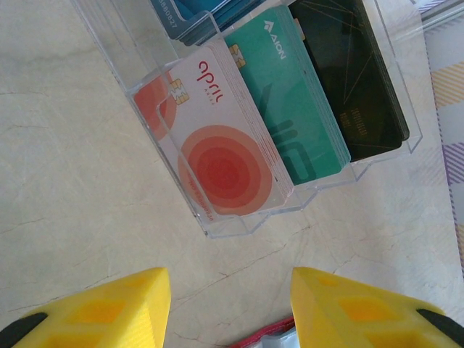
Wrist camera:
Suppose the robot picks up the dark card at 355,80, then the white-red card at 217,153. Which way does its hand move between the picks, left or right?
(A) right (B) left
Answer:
B
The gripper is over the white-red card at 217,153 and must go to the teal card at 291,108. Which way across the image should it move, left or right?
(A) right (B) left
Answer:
A
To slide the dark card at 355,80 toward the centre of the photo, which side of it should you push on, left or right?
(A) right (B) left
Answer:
A
